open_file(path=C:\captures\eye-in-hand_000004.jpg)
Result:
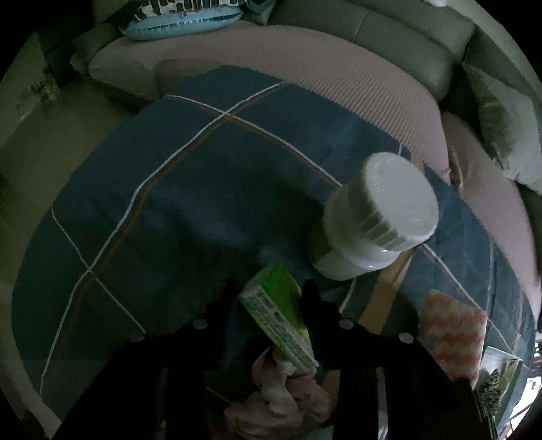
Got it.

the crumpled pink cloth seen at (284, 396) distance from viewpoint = 0.10 meters
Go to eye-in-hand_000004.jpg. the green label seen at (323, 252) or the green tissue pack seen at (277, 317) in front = the green tissue pack
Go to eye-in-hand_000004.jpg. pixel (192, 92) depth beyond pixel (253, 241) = 0.06 meters
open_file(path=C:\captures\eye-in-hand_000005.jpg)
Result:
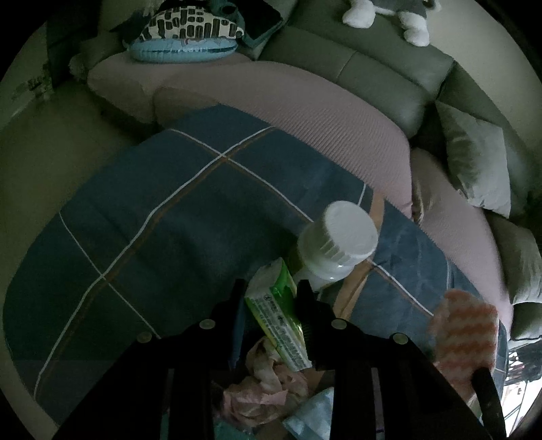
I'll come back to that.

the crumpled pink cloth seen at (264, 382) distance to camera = 0.14 meters
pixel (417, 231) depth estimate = 0.31 meters
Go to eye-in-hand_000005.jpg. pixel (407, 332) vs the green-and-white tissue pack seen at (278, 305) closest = the green-and-white tissue pack seen at (278, 305)
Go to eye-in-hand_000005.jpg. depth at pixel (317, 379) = 0.17 meters
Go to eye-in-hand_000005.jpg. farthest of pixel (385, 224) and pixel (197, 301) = pixel (385, 224)
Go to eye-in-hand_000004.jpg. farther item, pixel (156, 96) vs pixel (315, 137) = pixel (156, 96)
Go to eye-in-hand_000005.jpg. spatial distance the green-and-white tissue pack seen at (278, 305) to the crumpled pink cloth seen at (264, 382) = 0.09 meters
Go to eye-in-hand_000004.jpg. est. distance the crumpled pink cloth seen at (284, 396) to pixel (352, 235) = 0.11 meters
